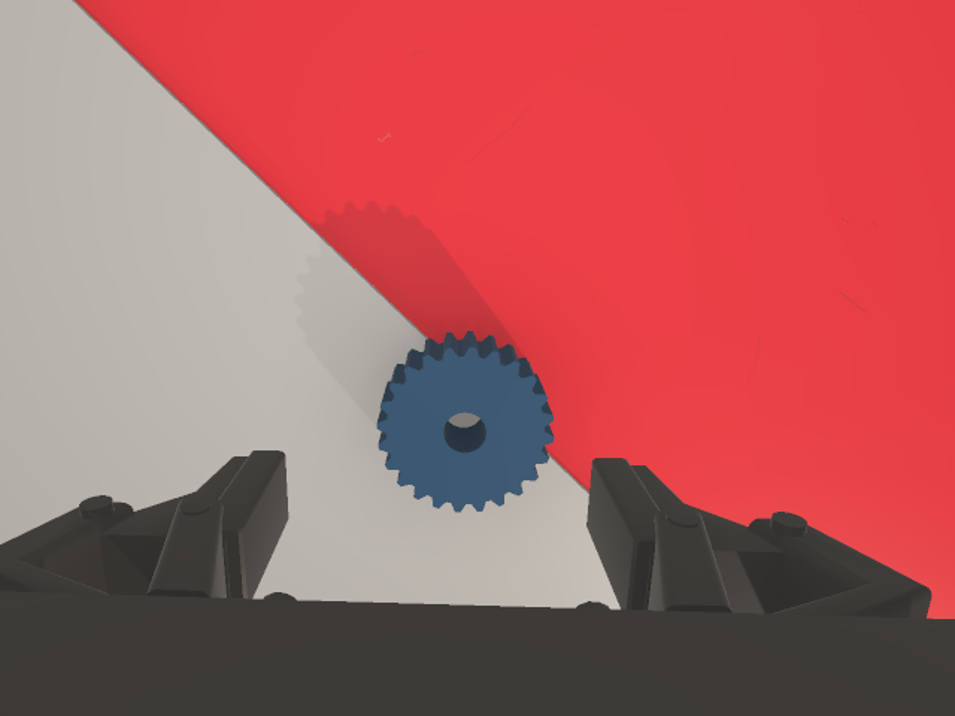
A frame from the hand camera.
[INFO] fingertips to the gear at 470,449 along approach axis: 7cm.
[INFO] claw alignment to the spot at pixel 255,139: Left by 6cm, then up by 7cm.
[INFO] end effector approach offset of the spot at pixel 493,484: 7cm.
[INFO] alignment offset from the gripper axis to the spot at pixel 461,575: Right by 1cm, then down by 8cm.
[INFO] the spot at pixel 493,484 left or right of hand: Right.
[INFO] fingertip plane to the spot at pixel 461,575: 9cm.
